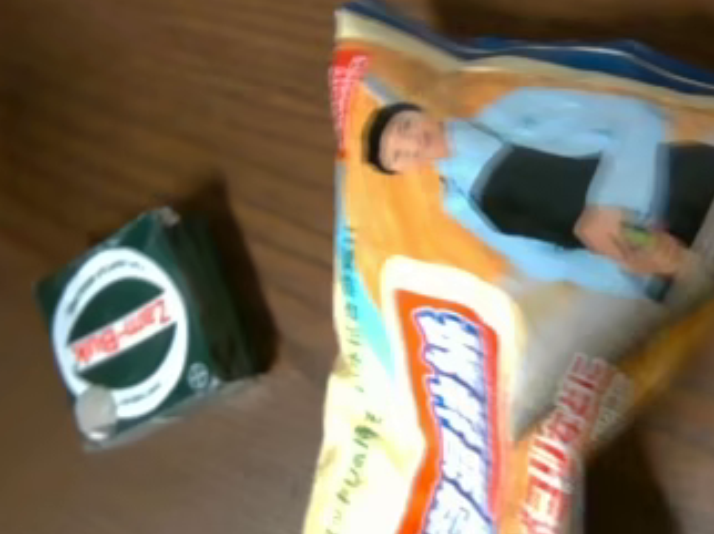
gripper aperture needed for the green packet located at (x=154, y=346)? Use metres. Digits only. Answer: 0.065
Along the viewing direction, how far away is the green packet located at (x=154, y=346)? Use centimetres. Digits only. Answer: 22.9
